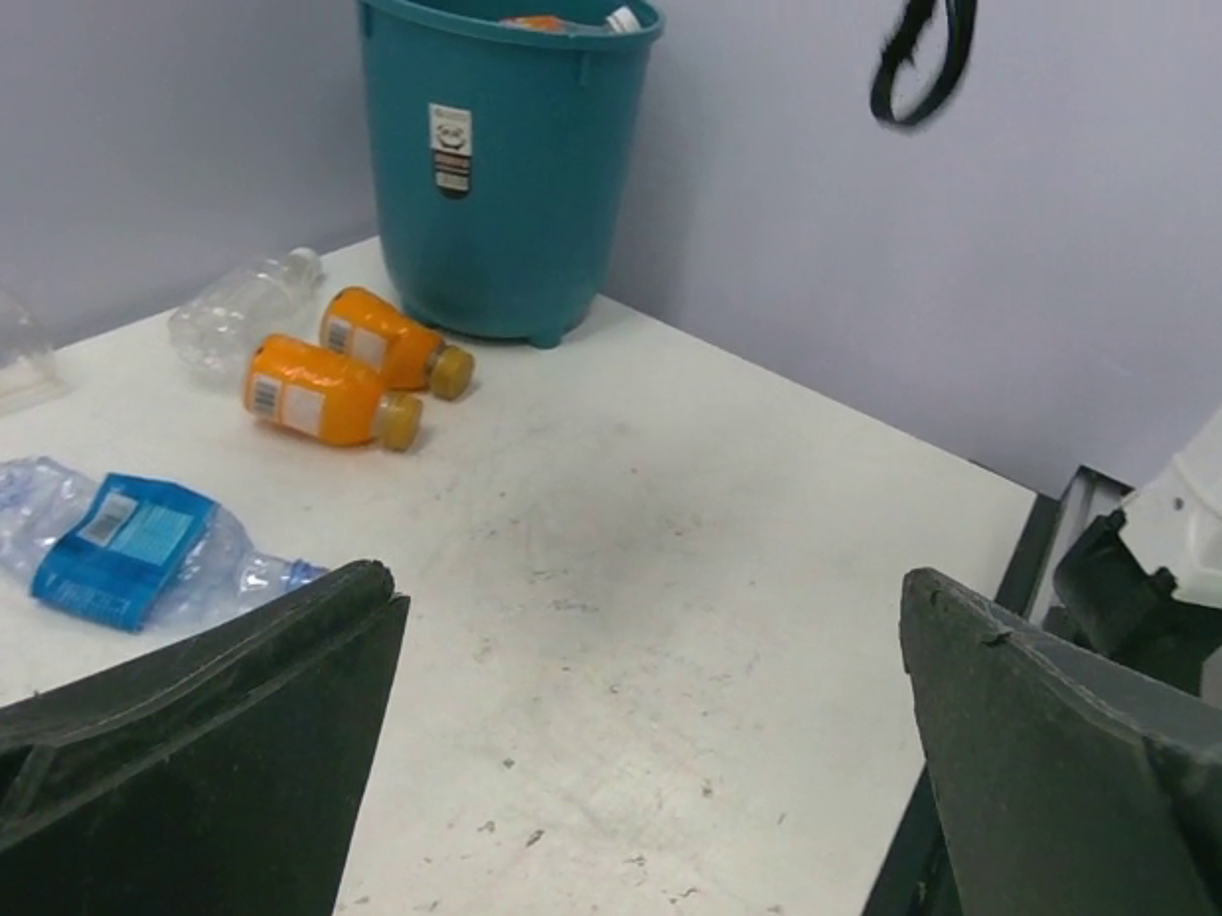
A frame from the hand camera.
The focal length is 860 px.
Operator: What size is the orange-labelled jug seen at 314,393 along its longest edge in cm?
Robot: 12.0 cm.
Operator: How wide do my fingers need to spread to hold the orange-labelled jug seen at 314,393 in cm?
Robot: 6.2 cm.
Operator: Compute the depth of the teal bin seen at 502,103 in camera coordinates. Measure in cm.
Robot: 61.0 cm.
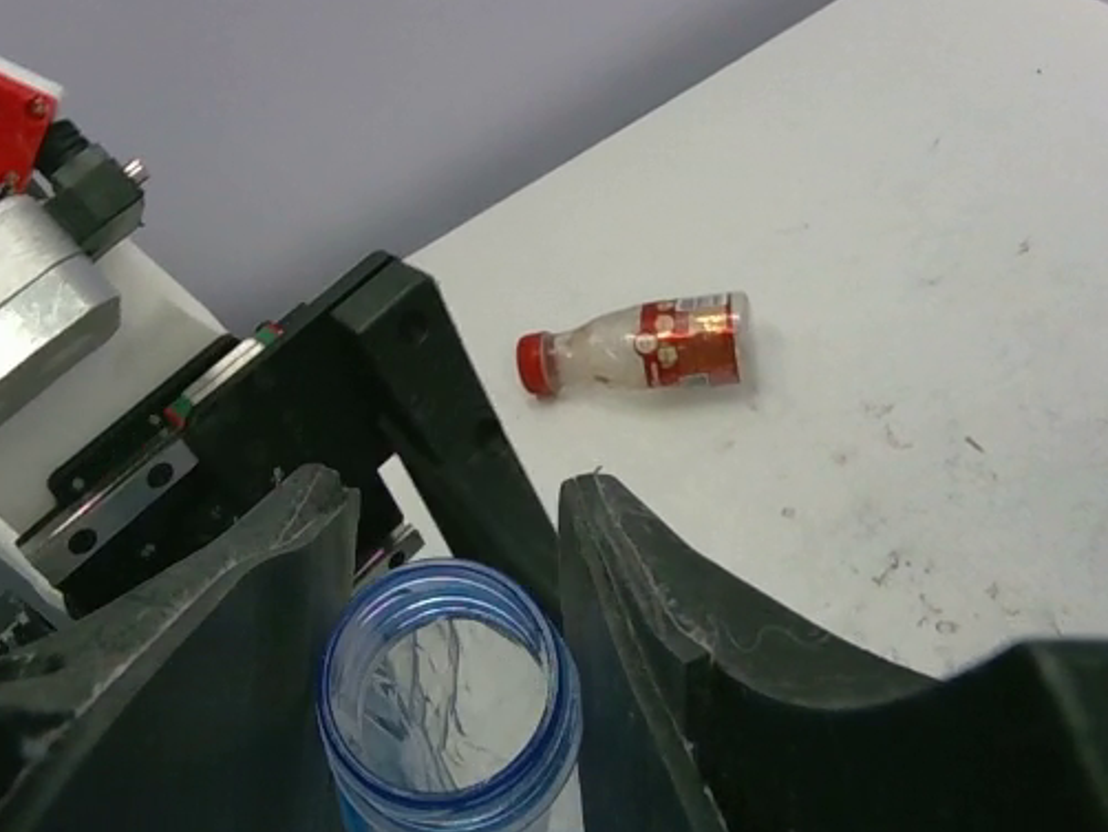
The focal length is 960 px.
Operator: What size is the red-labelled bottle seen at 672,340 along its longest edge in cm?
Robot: 14.5 cm.
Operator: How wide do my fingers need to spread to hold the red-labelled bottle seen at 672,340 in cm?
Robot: 4.9 cm.
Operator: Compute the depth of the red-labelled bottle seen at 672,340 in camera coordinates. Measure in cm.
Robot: 57.9 cm.
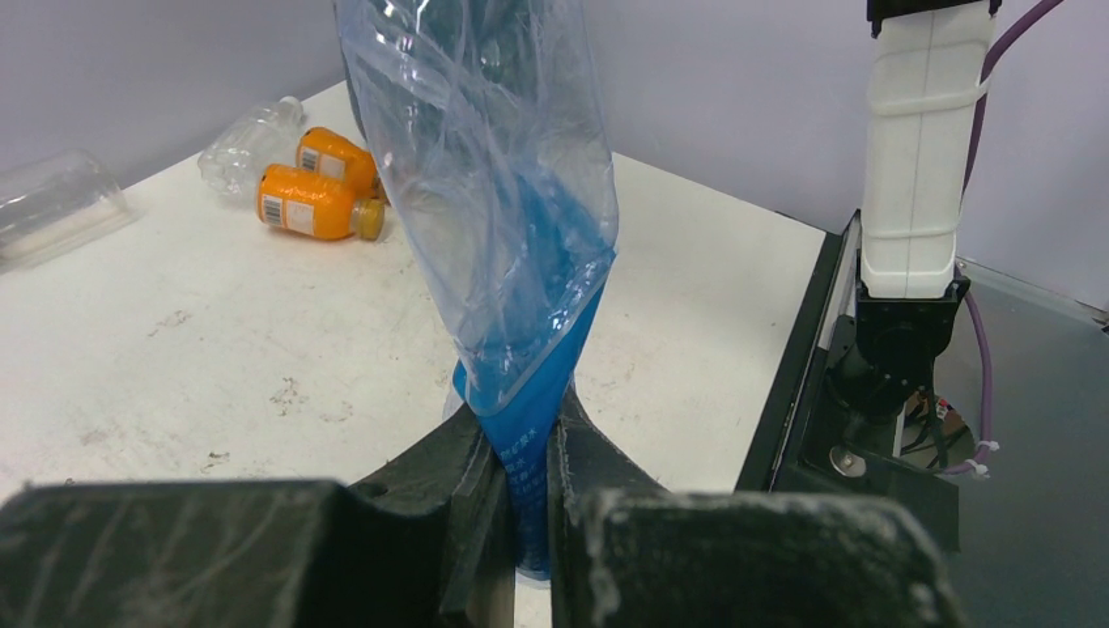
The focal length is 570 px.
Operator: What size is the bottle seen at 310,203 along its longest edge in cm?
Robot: 12.1 cm.
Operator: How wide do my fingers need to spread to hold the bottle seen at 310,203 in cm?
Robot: 6.1 cm.
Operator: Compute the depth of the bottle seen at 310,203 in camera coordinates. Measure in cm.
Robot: 55.8 cm.
